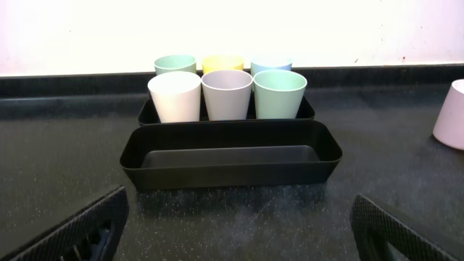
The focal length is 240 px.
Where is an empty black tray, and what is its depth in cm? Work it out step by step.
Location: (232, 174)
Edges: (119, 159), (341, 148)
Size in the image = √((341 - 119)² + (159 - 148)²) = 222 px
True size ≈ 26.6 cm
Depth = focal length · true size / size in the image = 240 · 26.6 / 222 = 28.8 cm
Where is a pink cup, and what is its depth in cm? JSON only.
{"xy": [452, 112], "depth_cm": 33.4}
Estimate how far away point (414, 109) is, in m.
0.441
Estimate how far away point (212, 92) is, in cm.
32.7
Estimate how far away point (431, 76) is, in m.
0.514
